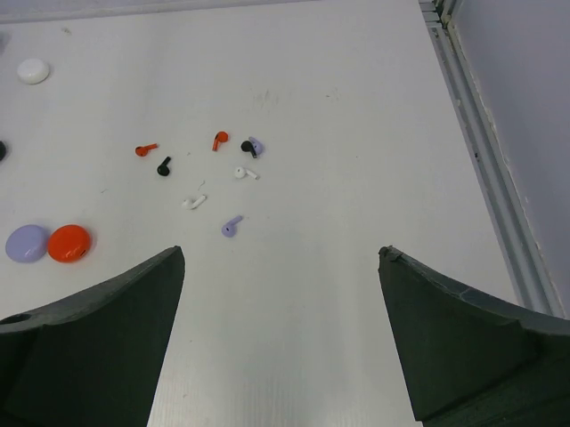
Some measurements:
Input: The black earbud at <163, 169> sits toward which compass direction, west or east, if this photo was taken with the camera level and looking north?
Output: west
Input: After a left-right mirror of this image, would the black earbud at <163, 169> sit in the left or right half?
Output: right
